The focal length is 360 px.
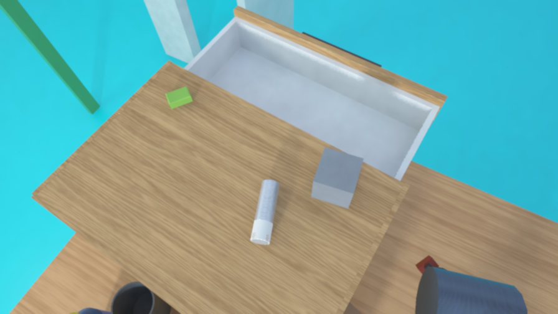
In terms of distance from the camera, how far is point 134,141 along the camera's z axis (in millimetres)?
468

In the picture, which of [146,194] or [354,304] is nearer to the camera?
[146,194]

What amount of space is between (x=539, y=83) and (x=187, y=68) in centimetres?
222.1

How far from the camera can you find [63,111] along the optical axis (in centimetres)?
205.7

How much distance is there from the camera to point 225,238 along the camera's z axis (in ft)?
1.320

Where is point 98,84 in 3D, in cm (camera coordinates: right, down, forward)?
(-107.4, -43.2, 214.6)

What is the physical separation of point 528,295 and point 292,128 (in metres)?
0.665

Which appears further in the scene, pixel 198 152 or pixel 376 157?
pixel 376 157

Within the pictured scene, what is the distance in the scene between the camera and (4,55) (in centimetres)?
228.4

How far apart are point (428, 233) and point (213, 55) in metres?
0.610

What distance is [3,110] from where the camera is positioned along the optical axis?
207.5 cm

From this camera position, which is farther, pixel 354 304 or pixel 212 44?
pixel 354 304

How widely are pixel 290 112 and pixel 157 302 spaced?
1.455ft

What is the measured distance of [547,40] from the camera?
7.209 ft

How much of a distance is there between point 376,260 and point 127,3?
2.470 metres

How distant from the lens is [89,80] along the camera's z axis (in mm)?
2164

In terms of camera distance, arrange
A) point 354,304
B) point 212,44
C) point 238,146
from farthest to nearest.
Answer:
point 354,304 → point 212,44 → point 238,146

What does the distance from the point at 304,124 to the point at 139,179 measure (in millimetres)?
257

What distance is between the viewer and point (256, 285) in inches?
14.87

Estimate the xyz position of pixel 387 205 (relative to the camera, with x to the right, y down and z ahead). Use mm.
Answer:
(124, 56, 415)

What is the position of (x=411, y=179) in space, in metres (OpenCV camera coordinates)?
(0.326, 0.056, 0.888)

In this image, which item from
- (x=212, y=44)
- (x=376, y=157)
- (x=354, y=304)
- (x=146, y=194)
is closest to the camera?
(x=146, y=194)

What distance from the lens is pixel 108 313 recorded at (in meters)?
0.707
